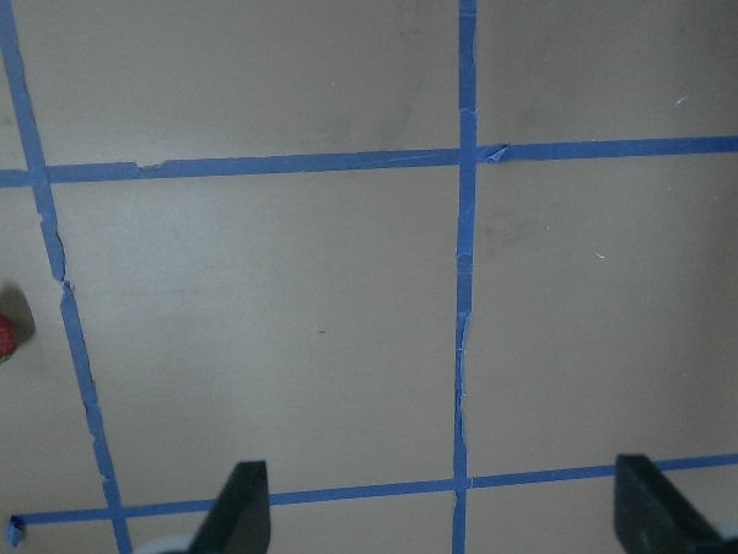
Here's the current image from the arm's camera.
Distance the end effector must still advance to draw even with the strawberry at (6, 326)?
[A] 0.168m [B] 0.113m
A
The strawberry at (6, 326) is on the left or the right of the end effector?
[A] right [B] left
B
